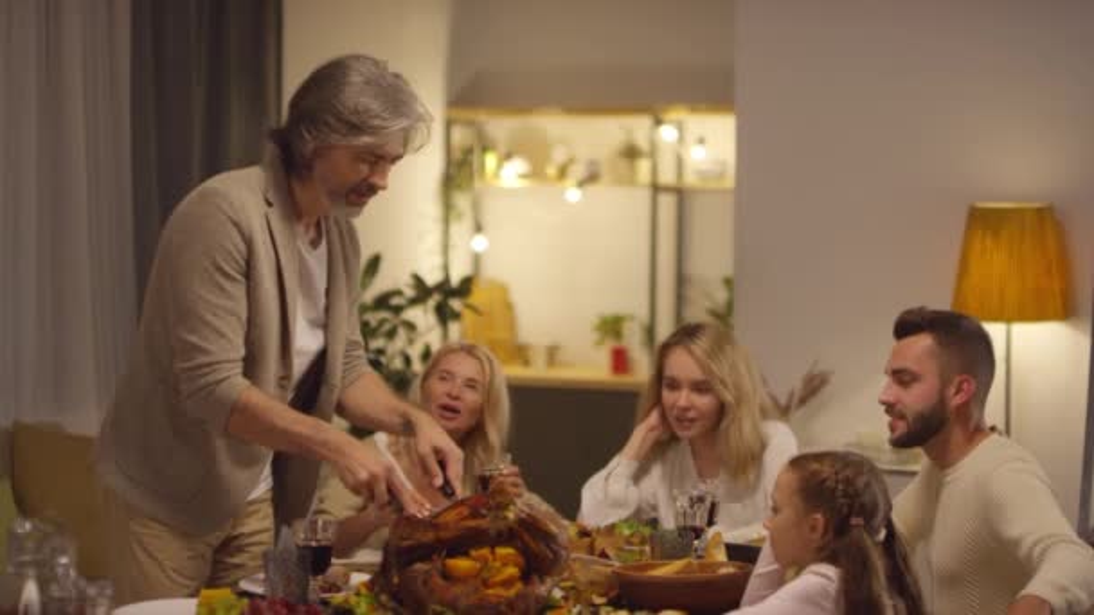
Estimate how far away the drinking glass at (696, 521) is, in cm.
302.7
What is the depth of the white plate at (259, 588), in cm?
267.8
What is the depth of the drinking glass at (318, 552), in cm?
267.0
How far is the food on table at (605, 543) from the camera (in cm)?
310.0
